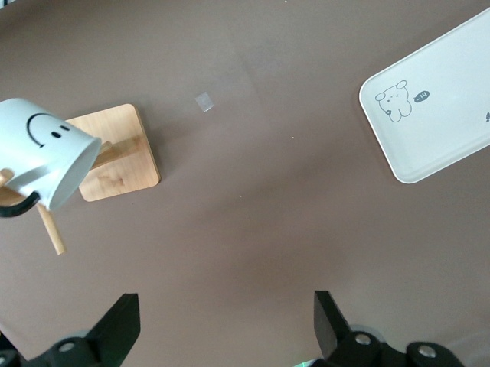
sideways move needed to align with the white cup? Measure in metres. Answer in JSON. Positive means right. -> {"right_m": -0.163}
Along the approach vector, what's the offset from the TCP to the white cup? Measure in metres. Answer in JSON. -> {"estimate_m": 0.101}
